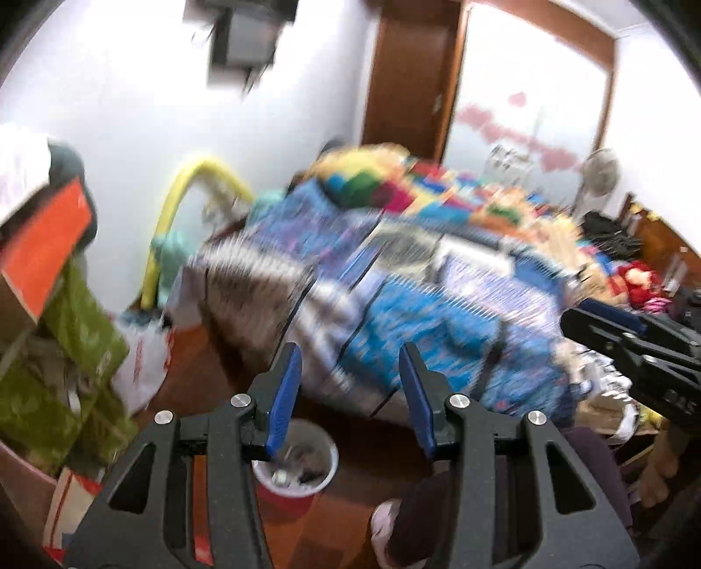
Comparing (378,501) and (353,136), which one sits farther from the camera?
(353,136)

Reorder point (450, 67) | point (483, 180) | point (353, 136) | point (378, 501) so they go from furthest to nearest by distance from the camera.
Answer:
point (353, 136), point (450, 67), point (483, 180), point (378, 501)

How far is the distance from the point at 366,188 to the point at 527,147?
192.3 cm

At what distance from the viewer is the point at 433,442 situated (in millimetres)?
71

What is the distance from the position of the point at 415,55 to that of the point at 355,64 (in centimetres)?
65.5

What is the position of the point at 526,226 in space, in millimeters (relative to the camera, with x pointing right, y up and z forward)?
(624, 198, 797)

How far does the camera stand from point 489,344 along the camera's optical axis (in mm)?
441

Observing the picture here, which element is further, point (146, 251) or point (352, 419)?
point (146, 251)

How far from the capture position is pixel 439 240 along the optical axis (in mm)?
689

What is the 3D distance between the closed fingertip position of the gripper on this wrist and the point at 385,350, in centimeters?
32.5

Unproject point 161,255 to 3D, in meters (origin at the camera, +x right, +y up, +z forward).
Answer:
(-0.659, 0.093, 0.763)

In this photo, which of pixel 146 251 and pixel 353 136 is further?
pixel 353 136

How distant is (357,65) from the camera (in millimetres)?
2125

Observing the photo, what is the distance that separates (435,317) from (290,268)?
0.894 ft

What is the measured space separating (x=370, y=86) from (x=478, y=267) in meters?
2.771

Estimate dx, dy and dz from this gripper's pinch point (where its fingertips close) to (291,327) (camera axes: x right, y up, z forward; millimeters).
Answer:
(-99, -41, 305)

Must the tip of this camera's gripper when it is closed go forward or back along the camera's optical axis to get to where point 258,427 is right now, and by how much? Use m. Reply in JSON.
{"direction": "back", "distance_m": 0.053}

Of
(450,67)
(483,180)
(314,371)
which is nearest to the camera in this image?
(314,371)

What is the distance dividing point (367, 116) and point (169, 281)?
2729 mm

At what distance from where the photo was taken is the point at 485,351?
0.443 m

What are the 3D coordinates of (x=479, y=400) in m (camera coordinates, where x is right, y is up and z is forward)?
(0.240, -0.221, 0.424)

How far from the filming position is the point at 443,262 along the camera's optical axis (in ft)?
1.995

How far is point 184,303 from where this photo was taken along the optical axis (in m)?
0.515

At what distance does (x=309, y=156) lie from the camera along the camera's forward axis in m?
1.991

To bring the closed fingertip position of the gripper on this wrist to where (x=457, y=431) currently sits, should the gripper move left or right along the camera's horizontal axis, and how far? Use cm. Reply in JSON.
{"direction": "right", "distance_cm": 3.5}

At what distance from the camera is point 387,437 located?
2.297 ft

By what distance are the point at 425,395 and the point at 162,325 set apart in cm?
105.0
